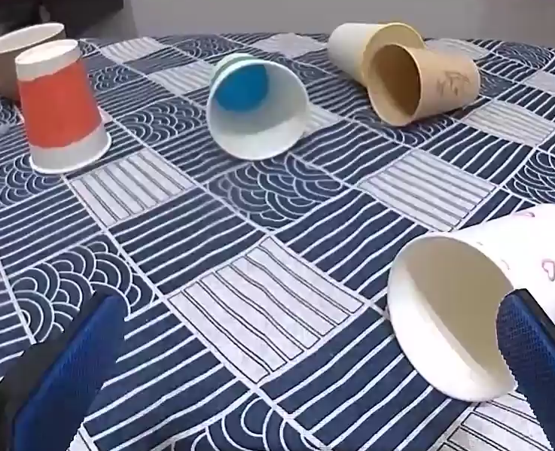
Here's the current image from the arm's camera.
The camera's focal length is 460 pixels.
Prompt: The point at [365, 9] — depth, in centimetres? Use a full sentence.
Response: The point at [365, 9] sits 102.9 cm from the camera.

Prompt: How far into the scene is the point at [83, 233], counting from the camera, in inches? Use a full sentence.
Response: The point at [83, 233] sits 11.1 in from the camera.

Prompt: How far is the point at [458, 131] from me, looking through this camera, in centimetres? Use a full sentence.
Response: The point at [458, 131] lies at roughly 37.3 cm from the camera.

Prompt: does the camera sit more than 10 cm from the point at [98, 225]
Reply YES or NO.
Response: YES

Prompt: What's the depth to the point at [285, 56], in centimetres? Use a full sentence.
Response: Along the camera's viewing axis, the point at [285, 56] is 52.2 cm out.

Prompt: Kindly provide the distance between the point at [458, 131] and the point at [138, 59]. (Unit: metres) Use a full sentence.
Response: Between the point at [458, 131] and the point at [138, 59], the distance is 0.394 m.

